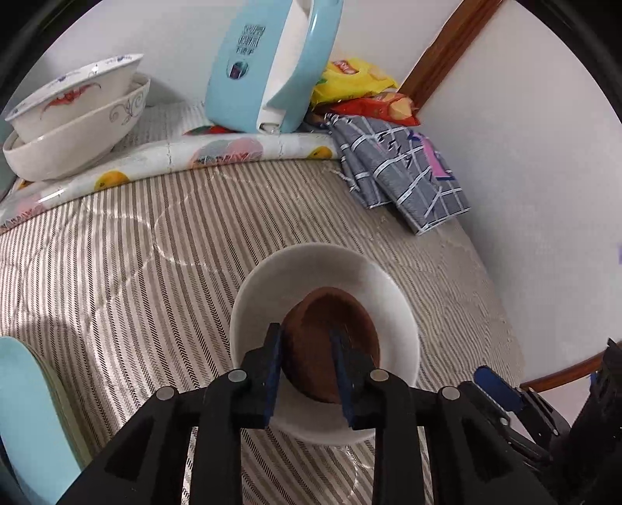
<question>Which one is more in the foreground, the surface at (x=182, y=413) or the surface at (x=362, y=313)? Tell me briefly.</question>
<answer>I'd say the surface at (x=182, y=413).</answer>
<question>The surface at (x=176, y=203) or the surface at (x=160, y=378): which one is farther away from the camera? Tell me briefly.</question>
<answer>The surface at (x=176, y=203), by depth.</answer>
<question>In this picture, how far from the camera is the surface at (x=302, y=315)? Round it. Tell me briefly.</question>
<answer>Depth: 0.12 m.</answer>
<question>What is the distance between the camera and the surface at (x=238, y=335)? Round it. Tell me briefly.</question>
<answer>0.11 m, roughly.</answer>
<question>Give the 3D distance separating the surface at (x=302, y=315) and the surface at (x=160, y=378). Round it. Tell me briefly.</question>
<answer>Close to 0.11 m.</answer>
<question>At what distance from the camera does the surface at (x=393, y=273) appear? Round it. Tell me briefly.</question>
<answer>Maybe 0.25 m.</answer>
